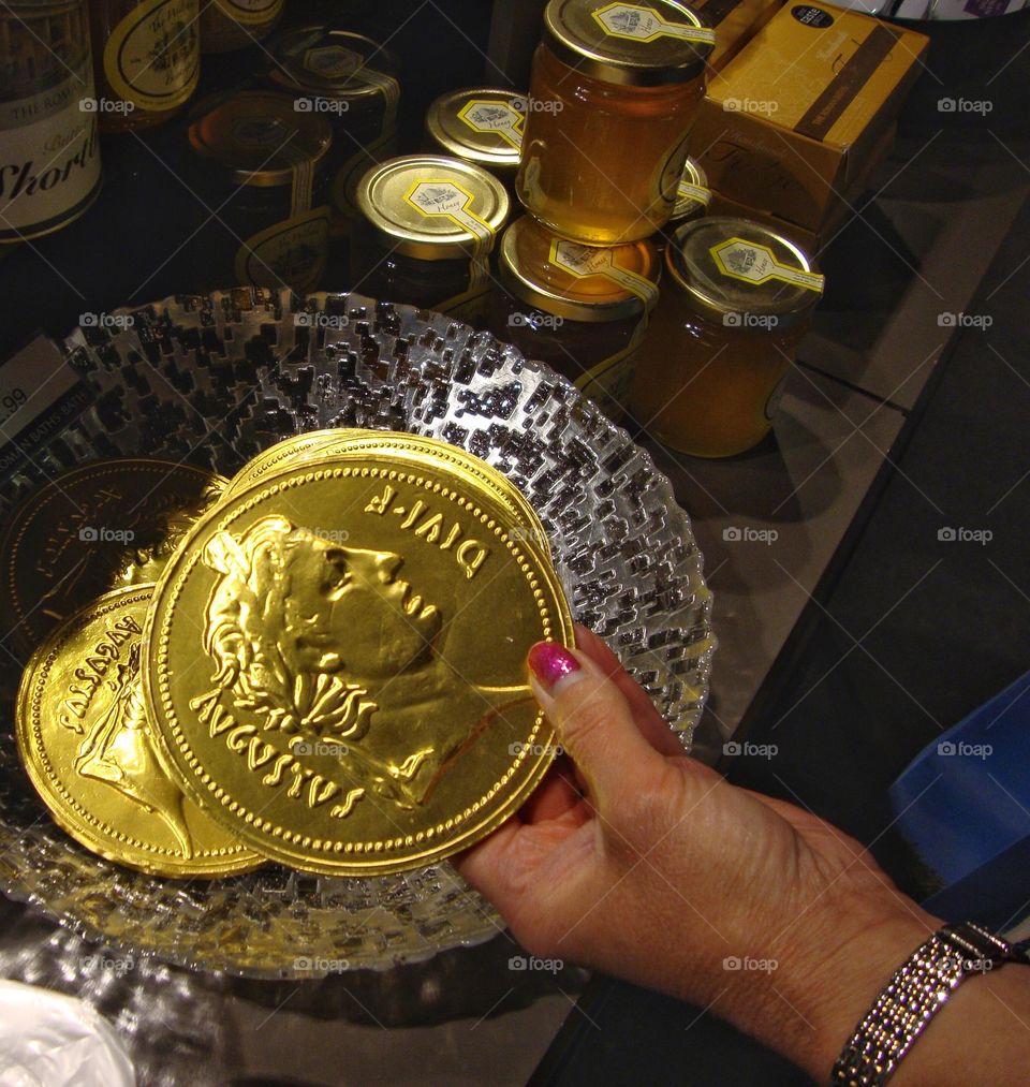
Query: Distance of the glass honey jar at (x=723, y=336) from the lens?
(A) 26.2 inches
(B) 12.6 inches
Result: A
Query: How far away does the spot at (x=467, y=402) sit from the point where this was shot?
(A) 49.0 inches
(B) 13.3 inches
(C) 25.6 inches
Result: C
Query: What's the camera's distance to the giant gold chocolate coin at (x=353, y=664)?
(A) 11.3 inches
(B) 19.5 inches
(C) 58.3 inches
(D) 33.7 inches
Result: B
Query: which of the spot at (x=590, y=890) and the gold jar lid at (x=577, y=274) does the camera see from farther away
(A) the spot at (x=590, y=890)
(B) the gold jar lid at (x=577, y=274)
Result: B
